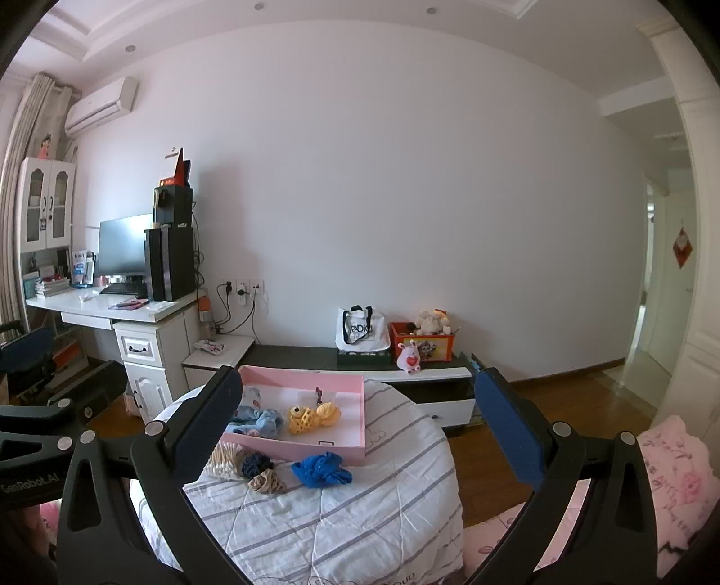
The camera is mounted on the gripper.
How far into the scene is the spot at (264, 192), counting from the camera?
Around 150.9 centimeters.

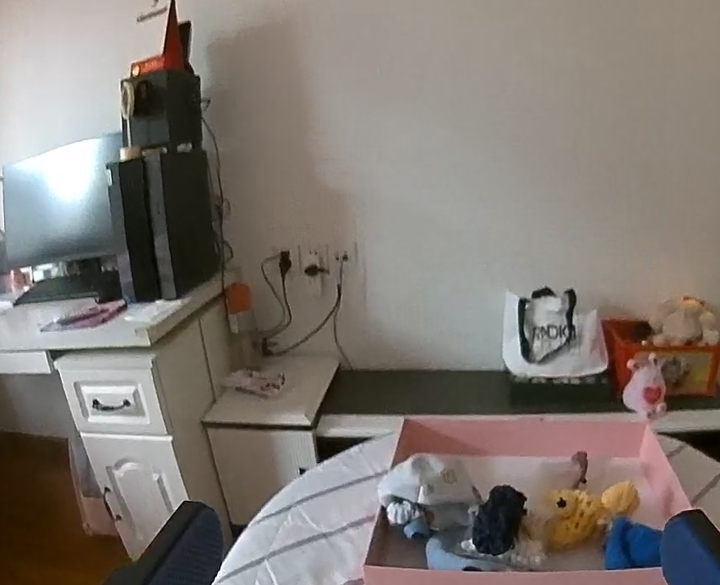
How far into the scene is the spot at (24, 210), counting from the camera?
Around 167.8 centimeters.

